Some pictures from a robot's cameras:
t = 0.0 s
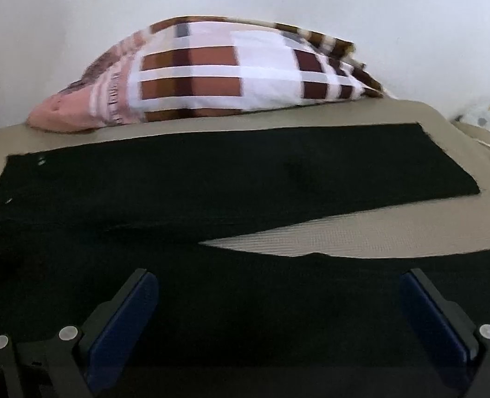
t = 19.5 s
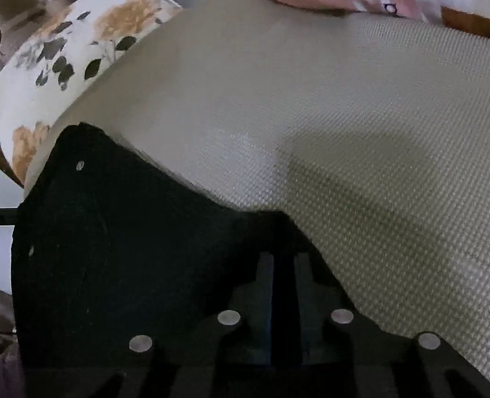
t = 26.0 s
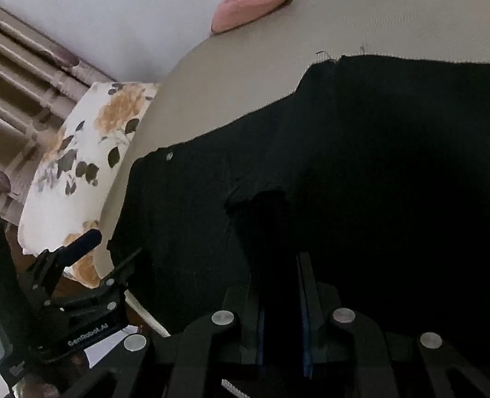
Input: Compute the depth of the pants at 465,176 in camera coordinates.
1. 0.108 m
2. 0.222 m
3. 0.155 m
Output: 1. 0.108 m
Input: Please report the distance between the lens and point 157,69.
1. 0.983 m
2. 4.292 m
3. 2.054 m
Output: 1. 0.983 m
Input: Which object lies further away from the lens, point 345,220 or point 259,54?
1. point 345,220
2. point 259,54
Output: 2. point 259,54
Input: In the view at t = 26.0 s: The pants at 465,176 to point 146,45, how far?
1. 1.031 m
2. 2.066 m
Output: 1. 1.031 m
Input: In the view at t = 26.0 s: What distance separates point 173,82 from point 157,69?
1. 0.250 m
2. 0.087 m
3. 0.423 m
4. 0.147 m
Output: 3. 0.423 m
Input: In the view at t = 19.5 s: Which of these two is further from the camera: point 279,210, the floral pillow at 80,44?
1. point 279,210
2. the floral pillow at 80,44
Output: 2. the floral pillow at 80,44
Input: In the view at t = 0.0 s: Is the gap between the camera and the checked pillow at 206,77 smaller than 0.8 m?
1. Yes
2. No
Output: 1. Yes
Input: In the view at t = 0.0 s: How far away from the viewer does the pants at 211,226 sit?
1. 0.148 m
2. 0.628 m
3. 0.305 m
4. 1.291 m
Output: 3. 0.305 m
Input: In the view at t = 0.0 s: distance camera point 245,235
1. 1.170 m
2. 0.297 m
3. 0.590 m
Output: 2. 0.297 m
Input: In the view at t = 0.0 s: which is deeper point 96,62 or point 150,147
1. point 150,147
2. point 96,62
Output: 2. point 96,62
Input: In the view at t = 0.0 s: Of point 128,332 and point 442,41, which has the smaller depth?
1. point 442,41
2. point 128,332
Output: 2. point 128,332
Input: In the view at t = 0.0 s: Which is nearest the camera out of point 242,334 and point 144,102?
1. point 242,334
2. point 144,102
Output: 1. point 242,334
